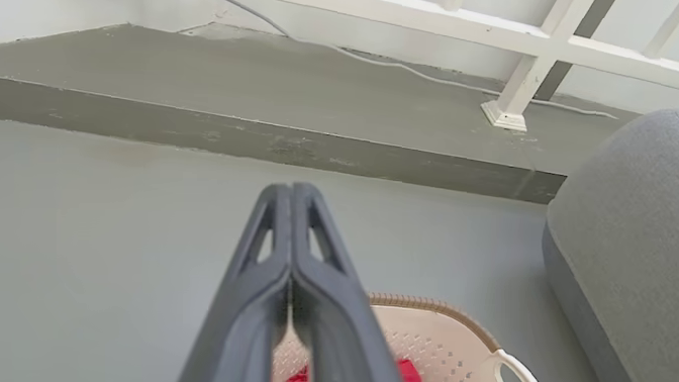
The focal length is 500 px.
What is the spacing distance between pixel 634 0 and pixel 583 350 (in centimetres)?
75.1

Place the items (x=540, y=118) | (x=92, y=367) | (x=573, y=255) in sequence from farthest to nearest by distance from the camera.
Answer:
(x=540, y=118)
(x=573, y=255)
(x=92, y=367)

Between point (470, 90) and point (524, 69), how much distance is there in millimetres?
145

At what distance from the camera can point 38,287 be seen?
0.520 meters

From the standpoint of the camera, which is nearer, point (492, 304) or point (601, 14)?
point (492, 304)

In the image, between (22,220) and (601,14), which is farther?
(601,14)

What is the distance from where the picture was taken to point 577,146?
1.021m

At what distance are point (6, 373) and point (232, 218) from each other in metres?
0.328

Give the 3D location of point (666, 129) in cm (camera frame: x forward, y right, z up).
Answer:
(60.9, 37.0, 7.1)

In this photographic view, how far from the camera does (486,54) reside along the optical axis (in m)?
1.115

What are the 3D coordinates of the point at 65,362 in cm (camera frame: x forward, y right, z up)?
(47.6, -27.9, -17.6)

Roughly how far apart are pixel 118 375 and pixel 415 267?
1.386ft

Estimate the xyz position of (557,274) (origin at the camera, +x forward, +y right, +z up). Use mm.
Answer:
(721, 293, -113)

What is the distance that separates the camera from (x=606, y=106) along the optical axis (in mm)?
1225

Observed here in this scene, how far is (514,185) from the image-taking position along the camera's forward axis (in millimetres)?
916

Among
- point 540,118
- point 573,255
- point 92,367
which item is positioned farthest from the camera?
point 540,118

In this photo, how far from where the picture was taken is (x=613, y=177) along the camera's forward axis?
637mm

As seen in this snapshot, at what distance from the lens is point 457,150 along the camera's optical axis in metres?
0.870

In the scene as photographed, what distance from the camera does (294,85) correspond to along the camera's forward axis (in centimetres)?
87.2

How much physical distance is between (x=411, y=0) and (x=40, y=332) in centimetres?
71.0

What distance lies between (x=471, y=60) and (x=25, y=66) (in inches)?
34.66

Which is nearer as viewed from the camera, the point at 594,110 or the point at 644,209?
the point at 644,209

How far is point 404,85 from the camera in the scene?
0.996m
